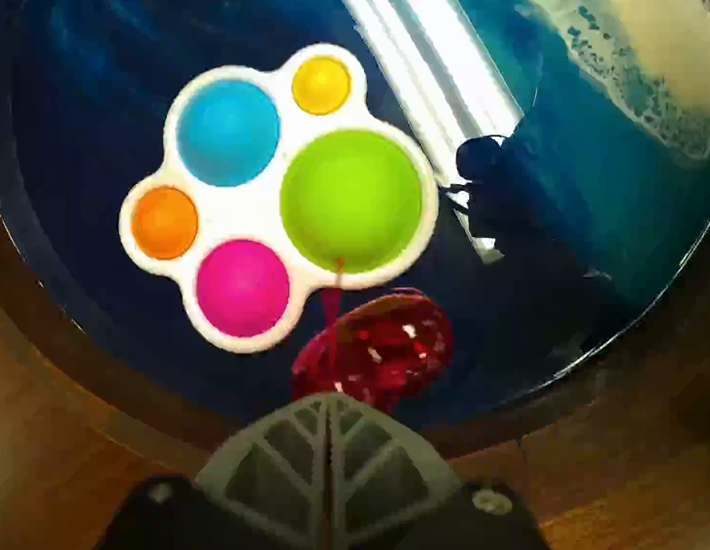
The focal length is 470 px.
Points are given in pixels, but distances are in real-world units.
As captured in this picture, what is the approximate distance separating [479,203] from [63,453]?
0.251 m

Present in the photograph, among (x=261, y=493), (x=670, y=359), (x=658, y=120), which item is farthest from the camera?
(x=658, y=120)

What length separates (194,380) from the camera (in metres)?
0.212

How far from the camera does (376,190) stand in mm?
190

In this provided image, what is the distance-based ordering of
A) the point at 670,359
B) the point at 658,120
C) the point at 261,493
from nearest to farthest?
1. the point at 261,493
2. the point at 670,359
3. the point at 658,120

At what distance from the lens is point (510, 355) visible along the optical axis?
0.661ft

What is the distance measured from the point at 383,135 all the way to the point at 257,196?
0.060 metres

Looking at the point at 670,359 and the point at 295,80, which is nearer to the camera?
the point at 670,359

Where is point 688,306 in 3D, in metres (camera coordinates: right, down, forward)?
(0.130, 0.012, 0.174)

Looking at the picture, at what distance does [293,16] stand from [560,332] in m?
0.185

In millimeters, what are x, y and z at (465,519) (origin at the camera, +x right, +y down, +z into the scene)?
(18, 39, 73)

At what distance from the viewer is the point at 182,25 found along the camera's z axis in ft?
0.693

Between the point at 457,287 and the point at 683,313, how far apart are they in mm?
88

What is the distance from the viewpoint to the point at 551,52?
19.8cm

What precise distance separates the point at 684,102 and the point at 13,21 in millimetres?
341

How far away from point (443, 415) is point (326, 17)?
18.6cm

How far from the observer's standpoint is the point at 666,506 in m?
0.208

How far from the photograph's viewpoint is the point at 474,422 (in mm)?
198

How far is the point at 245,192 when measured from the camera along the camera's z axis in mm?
203

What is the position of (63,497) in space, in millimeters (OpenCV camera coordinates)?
(-161, 125, 234)

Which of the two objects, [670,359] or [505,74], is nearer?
[670,359]

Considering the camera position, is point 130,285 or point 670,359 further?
point 130,285

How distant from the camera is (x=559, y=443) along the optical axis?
0.538ft
